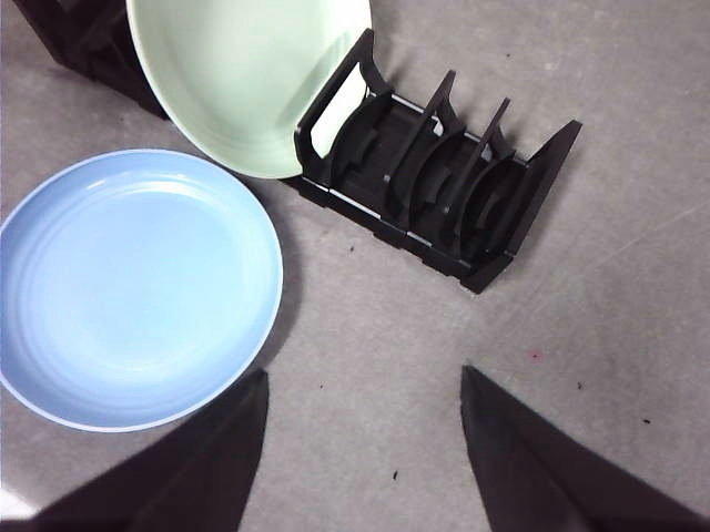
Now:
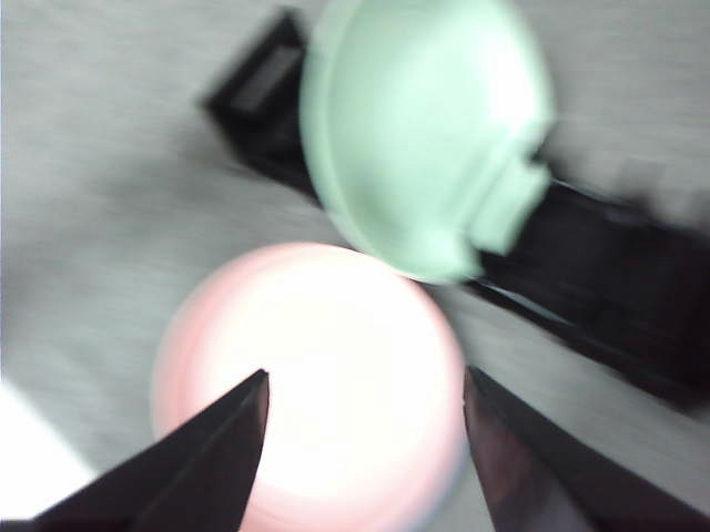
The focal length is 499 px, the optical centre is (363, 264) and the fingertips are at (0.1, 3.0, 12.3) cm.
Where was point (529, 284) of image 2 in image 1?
[349, 184]
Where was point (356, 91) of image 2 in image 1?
out of view
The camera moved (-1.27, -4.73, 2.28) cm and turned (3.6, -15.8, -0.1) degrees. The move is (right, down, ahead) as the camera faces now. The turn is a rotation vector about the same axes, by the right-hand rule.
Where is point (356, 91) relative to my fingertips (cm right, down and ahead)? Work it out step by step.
Same point in image 1: out of view, so can't triangulate
Estimated depth ≈ 31.1 cm
Right of the camera = (x − centre x) × depth ÷ focal length = (356 − 363) × 31.1 ÷ 499 = -0.4 cm
Down from the camera = (y − centre y) × depth ÷ focal length = (91 − 264) × 31.1 ÷ 499 = -10.8 cm
From the fingertips = (right, down, depth) − fingertips = (-0.4, -10.8, 31.1) − (0.1, 3.0, 12.3) = (-0.5, -13.8, 18.8) cm
If I closed now, would that point be between the fingertips? no
